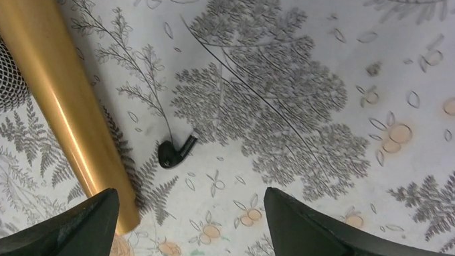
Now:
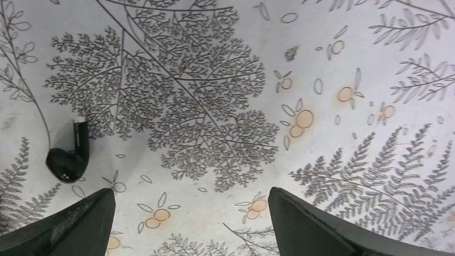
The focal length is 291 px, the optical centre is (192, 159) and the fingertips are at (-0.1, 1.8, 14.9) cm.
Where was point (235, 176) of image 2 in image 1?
[323, 187]
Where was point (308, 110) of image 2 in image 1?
[403, 125]
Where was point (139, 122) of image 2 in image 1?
[234, 133]
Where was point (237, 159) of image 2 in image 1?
[324, 170]
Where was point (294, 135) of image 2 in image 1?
[388, 150]
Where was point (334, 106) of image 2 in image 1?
[440, 121]
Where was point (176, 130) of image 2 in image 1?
[264, 140]
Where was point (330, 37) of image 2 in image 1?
[422, 49]
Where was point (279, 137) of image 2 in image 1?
[370, 151]
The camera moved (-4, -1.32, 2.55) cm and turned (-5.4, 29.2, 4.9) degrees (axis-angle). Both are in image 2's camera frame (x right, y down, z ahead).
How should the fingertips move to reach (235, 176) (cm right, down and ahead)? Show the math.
Match in image 1: (323, 187)
Lens distortion: small
Corrected for the turn = (323, 187) rotated by (5.4, -29.2, -4.9) degrees = (167, 154)
Disparity in x = 167 - 235 = -68 px
Pixels from centre = 167 - 192 = -25 px
Depth = (focal length * move right - pixels from centre * move ahead) / disparity = (291 * (-4) - (-25) * 2.55) / (-68) = (-1164 - (-63.75)) / (-68) = -1100.25 / (-68) = 16.2 cm
Right of the camera = (x - centre x) * depth / focal length = (235 - 192) * 16.2 / 291 = 2.4 cm
Down from the camera = (y - centre y) * depth / focal length = (176 - 159) * 16.2 / 291 = 0.9 cm
Offset = (right, down, depth) - fingertips = (2.4, 0.9, 16.2) - (-0.1, 1.8, 14.9) = (2.5, -0.9, 1.3) cm
Would closing now pinch that exact spot? maybe
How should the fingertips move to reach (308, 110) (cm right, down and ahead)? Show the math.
Match in image 1: (403, 125)
Lens distortion: small
Corrected for the turn = (403, 125) rotated by (5.4, -29.2, -4.9) degrees = (224, 96)
Disparity in x = 224 - 308 = -84 px
Pixels from centre = 224 - 192 = 32 px
Depth = (focal length * move right - pixels from centre * move ahead) / disparity = (291 * (-4) - 32 * 2.55) / (-84) = (-1164 - 81.6) / (-84) = -1245.6 / (-84) = 14.8 cm
Right of the camera = (x - centre x) * depth / focal length = (308 - 192) * 14.8 / 291 = 5.9 cm
Down from the camera = (y - centre y) * depth / focal length = (110 - 159) * 14.8 / 291 = -2.5 cm
Offset = (right, down, depth) - fingertips = (5.9, -2.5, 14.8) - (-0.1, 1.8, 14.9) = (6.0, -4.3, -0.1) cm
Would closing now pinch that exact spot? no
